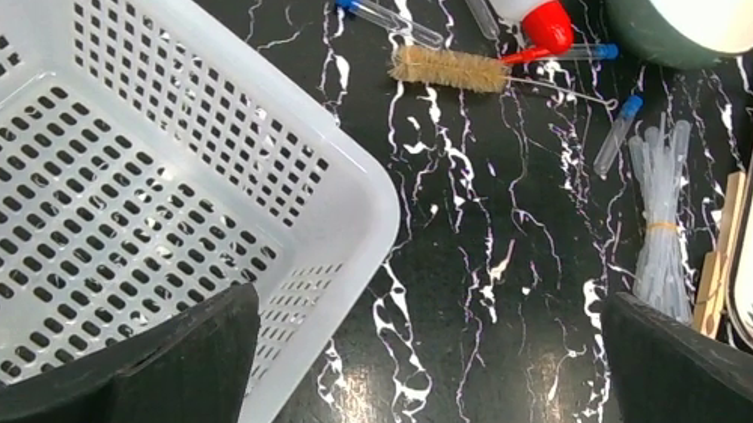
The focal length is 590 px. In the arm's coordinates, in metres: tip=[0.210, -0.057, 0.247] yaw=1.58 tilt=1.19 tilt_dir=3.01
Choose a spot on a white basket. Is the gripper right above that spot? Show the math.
White basket: pixel (145, 167)
Where the gripper would land: (303, 361)
Gap right in the image ≈ -0.106 m
Gap up in the image ≈ 0.112 m
Image right, in the arm's axes = (cos(yaw), sin(yaw)) = (cos(1.58), sin(1.58)) = (-0.009, 1.000)
Image up, in the arm's axes = (-sin(yaw), cos(yaw)) = (-1.000, -0.009)
Move = gap right × image right + gap up × image up = -0.106 × (-0.009, 1.000) + 0.112 × (-1.000, -0.009) = (-0.111, -0.107) m
New position = tip + move = (0.210, -0.057) + (-0.111, -0.107) = (0.099, -0.164) m
Distance to move = √((-0.111)² + (-0.107)²) = 0.154 m
Lined up (within 0.02 m)? 0.154 ≥ 0.02, so no
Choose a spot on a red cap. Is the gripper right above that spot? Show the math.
Red cap: pixel (547, 24)
Where the gripper would land: (303, 361)
Gap right in the image ≈ 0.161 m
Gap up in the image ≈ 0.261 m
Image right, in the arm's axes = (cos(yaw), sin(yaw)) = (cos(1.58), sin(1.58)) = (-0.009, 1.000)
Image up, in the arm's axes = (-sin(yaw), cos(yaw)) = (-1.000, -0.009)
Move = gap right × image right + gap up × image up = 0.161 × (-0.009, 1.000) + 0.261 × (-1.000, -0.009) = (-0.262, 0.159) m
New position = tip + move = (0.210, -0.057) + (-0.262, 0.159) = (-0.052, 0.102) m
Distance to move = √((-0.262)² + 0.159²) = 0.306 m
Lined up (within 0.02 m)? 0.306 ≥ 0.02, so no
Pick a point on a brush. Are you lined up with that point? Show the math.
Brush: pixel (419, 65)
Where the gripper would land: (303, 361)
Gap right in the image ≈ 0.065 m
Gap up in the image ≈ 0.214 m
Image right, in the arm's axes = (cos(yaw), sin(yaw)) = (cos(1.58), sin(1.58)) = (-0.009, 1.000)
Image up, in the arm's axes = (-sin(yaw), cos(yaw)) = (-1.000, -0.009)
Move = gap right × image right + gap up × image up = 0.065 × (-0.009, 1.000) + 0.214 × (-1.000, -0.009) = (-0.215, 0.063) m
New position = tip + move = (0.210, -0.057) + (-0.215, 0.063) = (-0.005, 0.006) m
Distance to move = √((-0.215)² + 0.063²) = 0.224 m
Lined up (within 0.02 m)? 0.224 ≥ 0.02, so no
